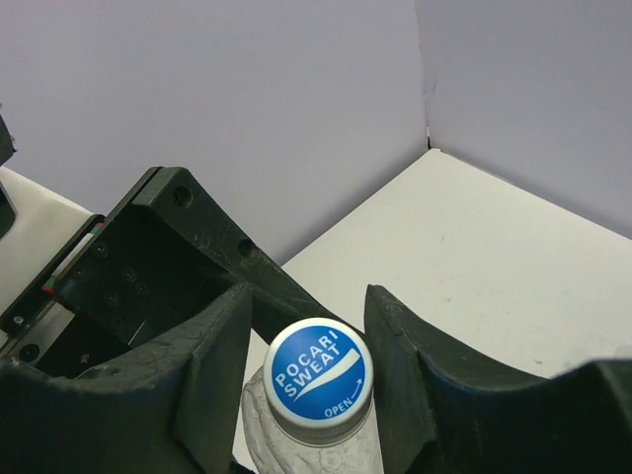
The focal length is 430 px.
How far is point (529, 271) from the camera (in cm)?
71.5
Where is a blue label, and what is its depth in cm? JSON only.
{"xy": [319, 362], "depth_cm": 11.4}
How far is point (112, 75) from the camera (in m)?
0.52
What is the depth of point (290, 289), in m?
0.17
